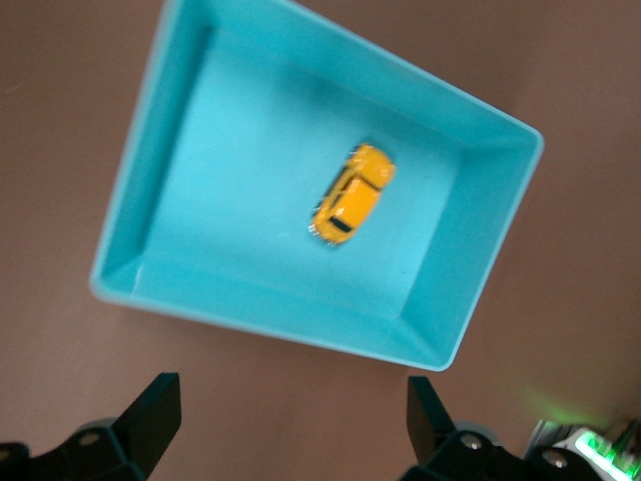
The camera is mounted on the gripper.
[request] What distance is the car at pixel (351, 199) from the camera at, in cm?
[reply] Close to 38.5 cm.
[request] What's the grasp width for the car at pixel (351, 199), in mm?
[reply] Around 50 mm across.
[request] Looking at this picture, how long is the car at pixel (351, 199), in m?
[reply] I make the car at pixel (351, 199) about 0.109 m.
